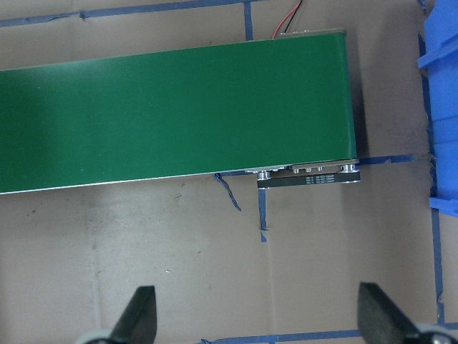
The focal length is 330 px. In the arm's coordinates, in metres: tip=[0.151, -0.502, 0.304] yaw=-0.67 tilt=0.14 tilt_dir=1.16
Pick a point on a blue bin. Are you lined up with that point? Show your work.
Blue bin: pixel (439, 60)
Where the gripper would land: (248, 223)
Gap right in the picture ~ 0.240 m
Gap up in the picture ~ 0.203 m
Picture right, in the arm's axes = (cos(yaw), sin(yaw)) = (cos(-0.67), sin(-0.67)) = (0.784, -0.621)
Picture up, in the arm's axes = (-sin(yaw), cos(yaw)) = (0.621, 0.784)
Move = gap right * picture right + gap up * picture up = 0.240 * (0.784, -0.621) + 0.203 * (0.621, 0.784) = (0.314, 0.010) m
Goal = tip + move = (0.151, -0.502) + (0.314, 0.010) = (0.465, -0.492) m
Length of the move = sqrt(0.314**2 + 0.010**2) = 0.314 m
Lined up (within 0.02 m)? 0.314 >= 0.02, so no
